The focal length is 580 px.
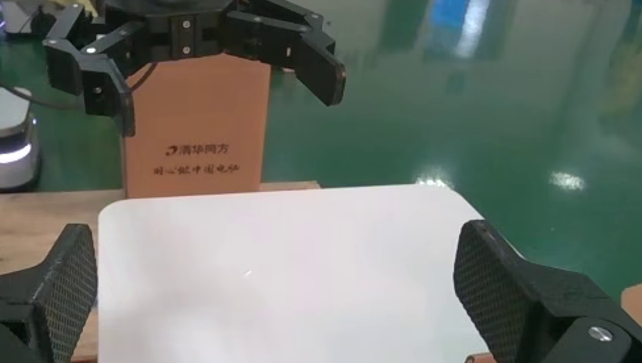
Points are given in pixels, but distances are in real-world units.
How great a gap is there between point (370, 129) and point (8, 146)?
1.715m

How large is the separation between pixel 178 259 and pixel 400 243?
1.023 feet

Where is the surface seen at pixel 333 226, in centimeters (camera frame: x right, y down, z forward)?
(1.6, 6.7, 84.9)

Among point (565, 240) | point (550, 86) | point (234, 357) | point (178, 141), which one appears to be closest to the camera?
point (234, 357)

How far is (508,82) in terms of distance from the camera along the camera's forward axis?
3.664 metres

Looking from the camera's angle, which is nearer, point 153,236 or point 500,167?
point 153,236

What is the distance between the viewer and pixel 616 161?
2.868 metres

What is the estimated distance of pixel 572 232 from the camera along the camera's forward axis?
7.637 feet

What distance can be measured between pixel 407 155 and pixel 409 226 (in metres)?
1.943

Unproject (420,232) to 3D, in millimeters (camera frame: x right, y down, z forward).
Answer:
(140, 74, 853)

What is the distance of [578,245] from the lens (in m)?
2.262

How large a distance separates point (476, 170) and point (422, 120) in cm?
53.4

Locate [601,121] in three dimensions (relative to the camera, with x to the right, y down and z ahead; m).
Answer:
(1.455, -0.308, 3.235)

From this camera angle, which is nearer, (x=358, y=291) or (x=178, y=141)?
(x=358, y=291)

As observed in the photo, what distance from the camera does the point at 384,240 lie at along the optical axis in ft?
2.735

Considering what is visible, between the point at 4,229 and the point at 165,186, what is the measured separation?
1.940 feet

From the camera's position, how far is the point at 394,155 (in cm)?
277.3

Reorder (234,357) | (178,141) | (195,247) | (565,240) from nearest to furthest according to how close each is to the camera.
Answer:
(234,357)
(195,247)
(178,141)
(565,240)

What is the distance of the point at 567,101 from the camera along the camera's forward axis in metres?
3.443

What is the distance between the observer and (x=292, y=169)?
8.604 ft

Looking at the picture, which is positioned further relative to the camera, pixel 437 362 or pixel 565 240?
pixel 565 240

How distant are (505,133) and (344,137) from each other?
0.821 m

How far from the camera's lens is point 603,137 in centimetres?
308.7
